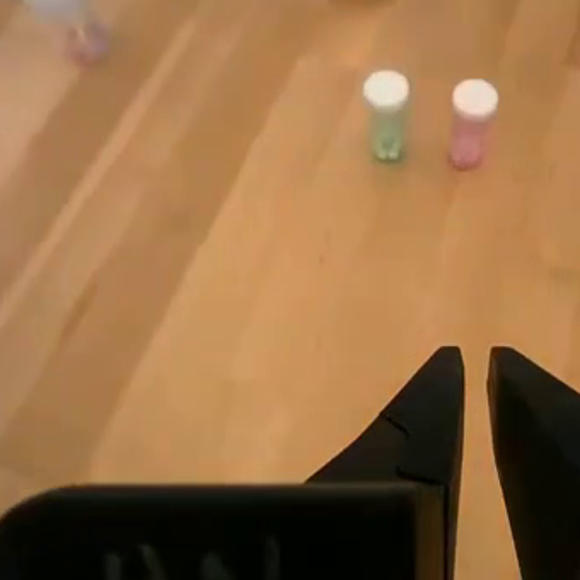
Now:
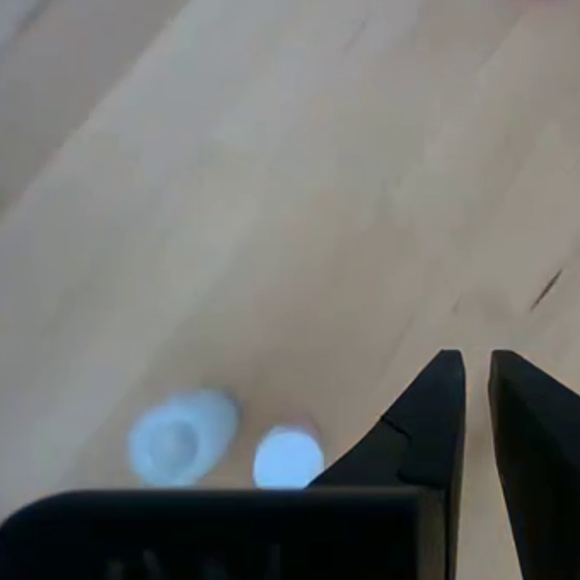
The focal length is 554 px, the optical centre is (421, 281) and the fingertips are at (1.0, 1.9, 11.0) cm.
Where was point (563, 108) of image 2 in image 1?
[517, 252]
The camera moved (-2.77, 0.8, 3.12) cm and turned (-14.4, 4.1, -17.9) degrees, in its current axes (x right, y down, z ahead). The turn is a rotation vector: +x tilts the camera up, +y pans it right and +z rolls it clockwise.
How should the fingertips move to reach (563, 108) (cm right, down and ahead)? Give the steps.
Same point in image 1: (517, 252)
Lens distortion: small
Corrected for the turn = (517, 252) rotated by (14.4, -4.1, 17.9) degrees = (506, 137)
Shift in x = 506 - 563 = -57 px
Pixels from centre = 506 - 421 = 85 px
Depth = (focal length * move right - pixels from centre * move ahead) / shift = (554 * (-2.77) - 85 * 3.12) / (-57) = (-1534.58 - 265.2) / (-57) = -1799.78 / (-57) = 31.6 cm
Right of the camera = (x - centre x) * depth / focal length = (563 - 421) * 31.6 / 554 = 8.1 cm
Down from the camera = (y - centre y) * depth / focal length = (108 - 281) * 31.6 / 554 = -9.9 cm
Offset = (right, down, depth) - fingertips = (8.1, -9.9, 31.6) - (1.0, 1.9, 11.0) = (7.1, -11.8, 20.6) cm
Is that point where the fingertips would close? no
